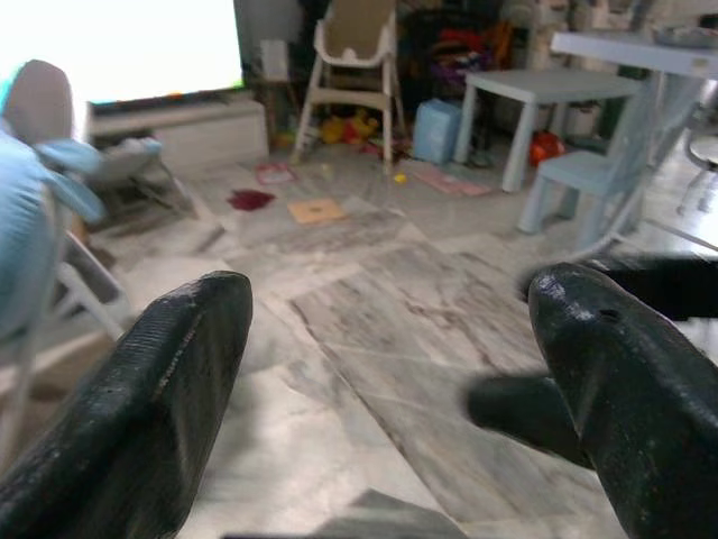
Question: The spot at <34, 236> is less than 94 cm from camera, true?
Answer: yep

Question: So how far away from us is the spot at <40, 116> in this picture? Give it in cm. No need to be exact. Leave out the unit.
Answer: 76

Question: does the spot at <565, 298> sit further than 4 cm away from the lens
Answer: yep

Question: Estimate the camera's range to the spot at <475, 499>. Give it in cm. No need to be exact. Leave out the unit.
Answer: 91

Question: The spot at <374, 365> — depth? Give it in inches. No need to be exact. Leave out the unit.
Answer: 47

